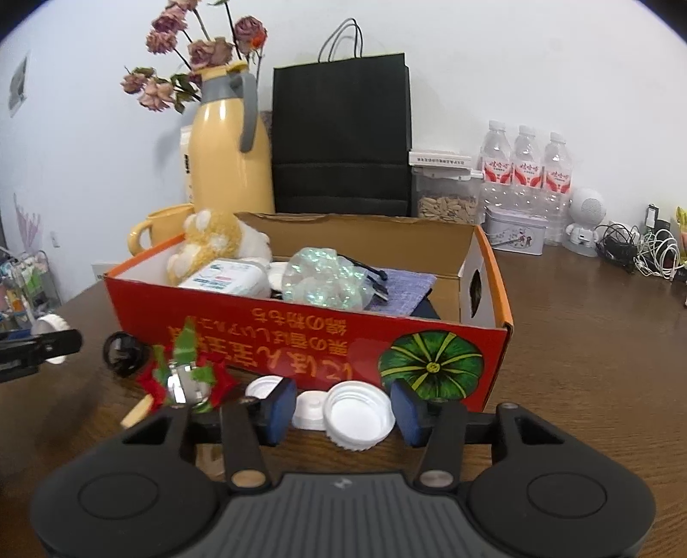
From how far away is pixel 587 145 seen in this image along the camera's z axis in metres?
0.443

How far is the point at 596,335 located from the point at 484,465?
8.69 inches

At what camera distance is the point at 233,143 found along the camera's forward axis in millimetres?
411

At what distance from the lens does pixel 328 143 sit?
0.510 m

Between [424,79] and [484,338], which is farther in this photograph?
[424,79]

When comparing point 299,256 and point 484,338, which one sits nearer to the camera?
point 484,338

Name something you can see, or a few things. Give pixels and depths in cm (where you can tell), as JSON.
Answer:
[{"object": "red cardboard box", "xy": [301, 335], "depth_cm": 18.6}, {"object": "shiny bag", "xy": [326, 279], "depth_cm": 22.2}, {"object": "plush toy", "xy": [215, 241], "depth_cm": 30.1}, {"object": "red-and-green ornament", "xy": [185, 378], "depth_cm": 17.3}, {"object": "black ring", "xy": [123, 354]}, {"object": "large white cap", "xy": [359, 414], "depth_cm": 16.8}]

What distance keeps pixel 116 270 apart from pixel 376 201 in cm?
41.9

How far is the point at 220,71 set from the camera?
368 millimetres

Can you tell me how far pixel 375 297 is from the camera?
254 millimetres

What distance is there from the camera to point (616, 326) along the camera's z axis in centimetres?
26.9

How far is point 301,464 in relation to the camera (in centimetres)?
16.2

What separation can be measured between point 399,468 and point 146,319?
227 mm

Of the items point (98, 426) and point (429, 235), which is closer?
point (98, 426)

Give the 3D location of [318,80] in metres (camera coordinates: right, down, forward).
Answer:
(-0.046, -0.408, 0.461)

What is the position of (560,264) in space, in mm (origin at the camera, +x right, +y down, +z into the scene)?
(358, -75, 438)

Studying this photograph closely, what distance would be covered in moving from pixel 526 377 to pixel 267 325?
0.196 metres

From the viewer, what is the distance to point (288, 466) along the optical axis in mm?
161
